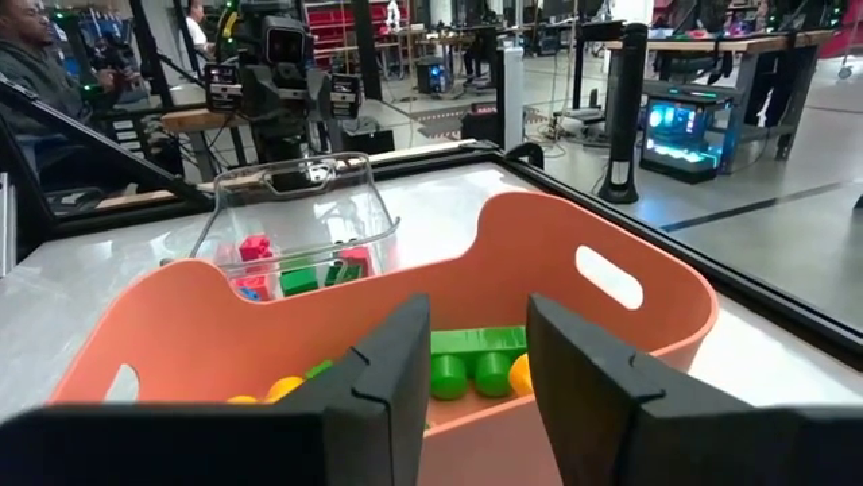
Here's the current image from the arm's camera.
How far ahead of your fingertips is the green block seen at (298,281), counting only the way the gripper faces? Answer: Measured along the approach axis, the fingertips are short of the green block seen at (298,281) by 27.3 cm.
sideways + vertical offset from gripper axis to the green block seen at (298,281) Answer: The in-plane displacement from the gripper axis to the green block seen at (298,281) amounts to 13.6 cm to the left and 11.9 cm down.
